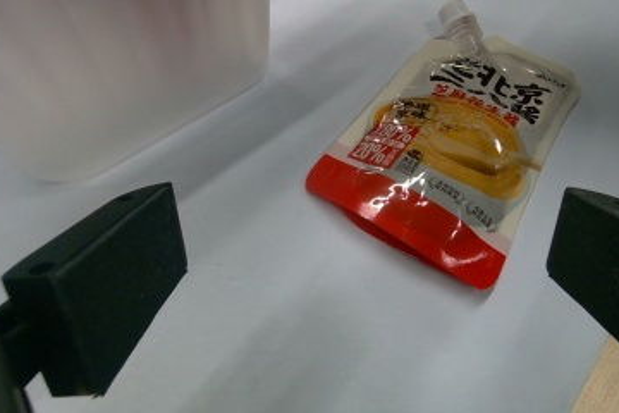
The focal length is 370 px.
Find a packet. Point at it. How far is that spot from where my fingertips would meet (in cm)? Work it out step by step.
Where the fingertips would meet: at (373, 213), depth ≈ 11.2 cm
Packet: at (427, 171), depth ≈ 16.1 cm
Forward = object depth - fingertip depth = 16.1 - 11.2 = 4.9 cm
Right of the fingertips ≈ 2.8 cm
Down from the fingertips ≈ -1.7 cm
Distance = √(forward² + right² + down²) = √(4.9² + 2.8² + (-1.7)²) = 5.9 cm
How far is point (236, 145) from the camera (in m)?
0.188
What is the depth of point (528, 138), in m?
0.184
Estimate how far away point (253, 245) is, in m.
0.160
